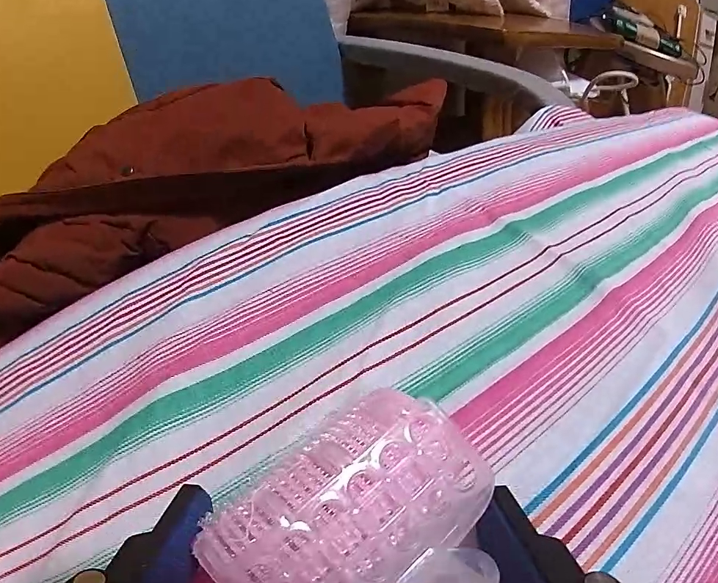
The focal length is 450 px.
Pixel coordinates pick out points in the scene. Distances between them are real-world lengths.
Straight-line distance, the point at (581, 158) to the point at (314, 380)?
Looks like 24.8cm.
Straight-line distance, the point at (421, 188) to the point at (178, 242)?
Looks like 16.4cm.
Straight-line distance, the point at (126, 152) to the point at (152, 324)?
Looks like 19.3cm.
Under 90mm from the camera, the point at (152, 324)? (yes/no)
No.
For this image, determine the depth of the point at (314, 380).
Maybe 14.7cm.
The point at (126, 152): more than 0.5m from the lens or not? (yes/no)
No.
